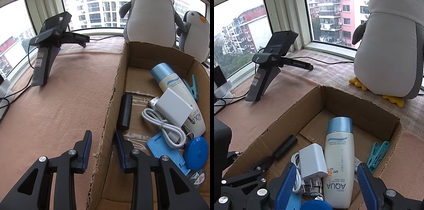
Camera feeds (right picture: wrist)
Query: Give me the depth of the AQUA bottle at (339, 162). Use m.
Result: Roughly 0.181 m from the viewpoint.
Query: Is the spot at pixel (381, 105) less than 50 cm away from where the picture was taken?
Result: yep
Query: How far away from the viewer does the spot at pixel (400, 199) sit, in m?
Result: Close to 0.056 m.
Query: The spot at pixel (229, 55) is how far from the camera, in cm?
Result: Somewhere near 44.6 cm.
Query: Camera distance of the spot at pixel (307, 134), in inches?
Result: The spot at pixel (307, 134) sits about 10.2 in away.
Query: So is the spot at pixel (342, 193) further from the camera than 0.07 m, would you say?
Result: yep
